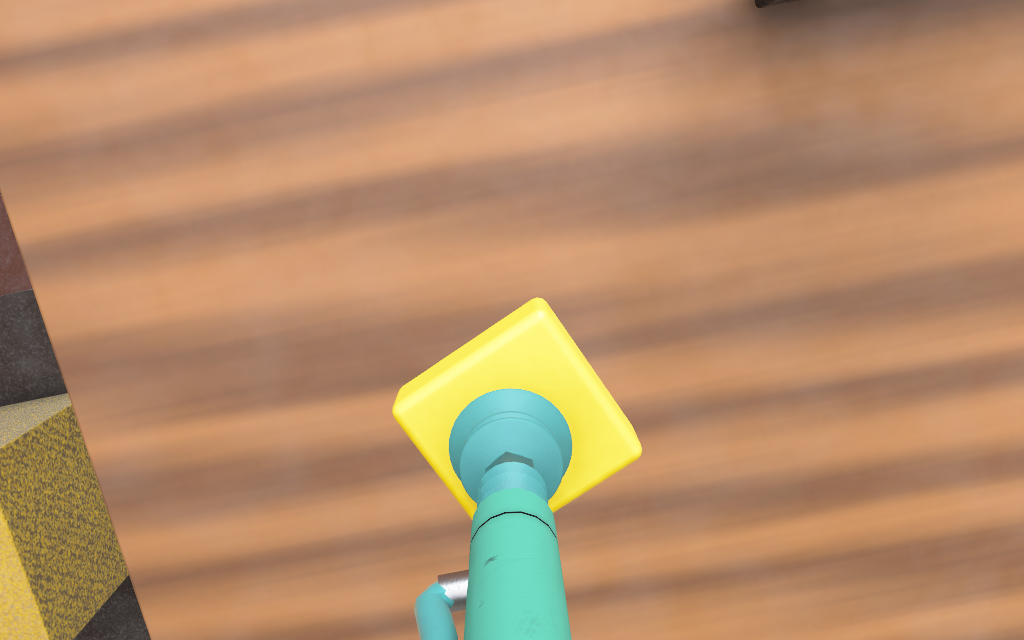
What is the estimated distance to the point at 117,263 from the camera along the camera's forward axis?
1.187ft

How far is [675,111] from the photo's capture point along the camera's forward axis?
350 mm

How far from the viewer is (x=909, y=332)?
0.373 meters

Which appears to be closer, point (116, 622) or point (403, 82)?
point (403, 82)

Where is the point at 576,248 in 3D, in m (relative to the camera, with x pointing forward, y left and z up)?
(0.363, -0.028, 0.031)

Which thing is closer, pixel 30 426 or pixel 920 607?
pixel 920 607

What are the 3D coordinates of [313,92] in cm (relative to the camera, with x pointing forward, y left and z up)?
(34.7, 8.4, 9.6)

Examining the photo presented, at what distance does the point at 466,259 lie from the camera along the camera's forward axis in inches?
14.30

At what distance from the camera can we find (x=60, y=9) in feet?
1.111

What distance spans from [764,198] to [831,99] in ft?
0.161

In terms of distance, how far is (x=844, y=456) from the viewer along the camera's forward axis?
1.264 ft

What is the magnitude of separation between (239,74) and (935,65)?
0.292 metres

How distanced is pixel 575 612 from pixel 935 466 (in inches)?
7.24

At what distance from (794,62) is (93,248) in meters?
0.312

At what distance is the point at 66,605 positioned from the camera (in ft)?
3.211

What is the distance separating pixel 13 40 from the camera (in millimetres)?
341

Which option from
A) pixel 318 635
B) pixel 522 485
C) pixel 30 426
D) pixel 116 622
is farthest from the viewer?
pixel 116 622

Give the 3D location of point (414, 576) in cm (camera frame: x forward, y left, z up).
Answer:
(39.6, 4.7, -12.3)

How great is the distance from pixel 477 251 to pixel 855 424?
19.2 cm

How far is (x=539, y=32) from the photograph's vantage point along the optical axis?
1.124ft

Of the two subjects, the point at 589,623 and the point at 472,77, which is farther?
the point at 589,623

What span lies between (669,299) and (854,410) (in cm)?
10.2

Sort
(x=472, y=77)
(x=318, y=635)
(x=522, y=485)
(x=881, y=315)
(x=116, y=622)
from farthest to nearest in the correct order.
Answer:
(x=116, y=622) → (x=318, y=635) → (x=881, y=315) → (x=472, y=77) → (x=522, y=485)
